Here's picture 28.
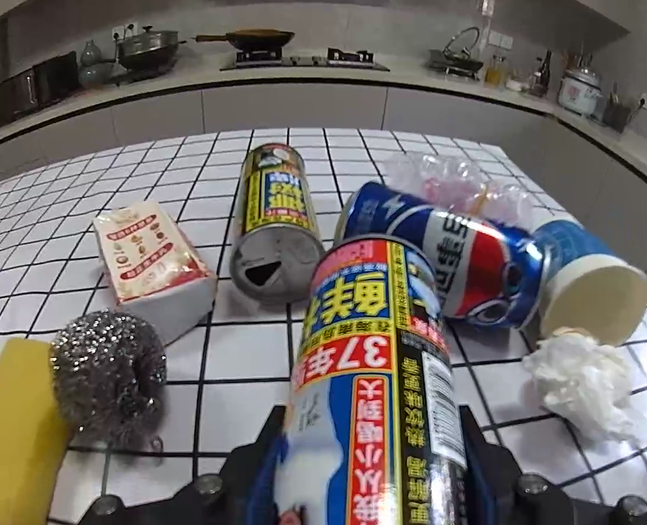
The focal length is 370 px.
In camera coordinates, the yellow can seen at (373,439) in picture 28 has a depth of 8 centimetres.
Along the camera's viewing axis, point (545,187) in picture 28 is 163 centimetres out.
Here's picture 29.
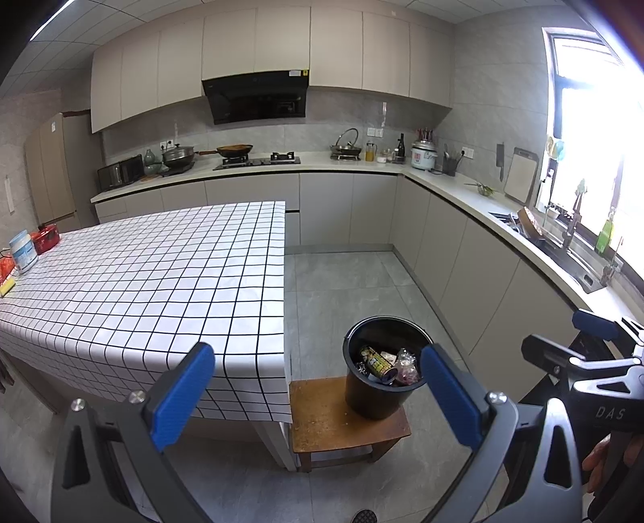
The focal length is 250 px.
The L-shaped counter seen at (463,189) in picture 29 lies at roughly 149 centimetres from the camera.
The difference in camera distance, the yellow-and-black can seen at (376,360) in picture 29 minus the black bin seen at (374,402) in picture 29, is 9 centimetres.
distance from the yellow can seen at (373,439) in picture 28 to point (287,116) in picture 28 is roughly 158 centimetres
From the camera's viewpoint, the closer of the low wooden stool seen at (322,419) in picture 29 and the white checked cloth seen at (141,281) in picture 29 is the white checked cloth.
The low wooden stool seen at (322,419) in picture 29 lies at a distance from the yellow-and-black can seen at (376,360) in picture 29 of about 25 centimetres.
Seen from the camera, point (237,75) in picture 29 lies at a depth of 145 centimetres.
